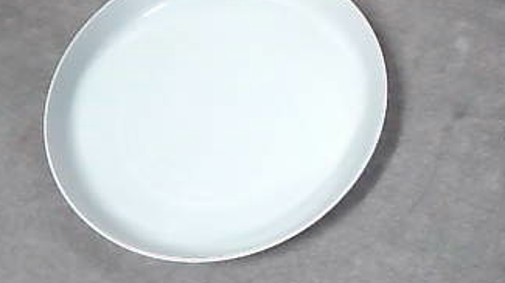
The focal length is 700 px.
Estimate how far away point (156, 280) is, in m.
0.363
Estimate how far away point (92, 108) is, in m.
0.407
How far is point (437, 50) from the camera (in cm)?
37.1
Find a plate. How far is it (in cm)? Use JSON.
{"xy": [215, 115], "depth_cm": 38.6}
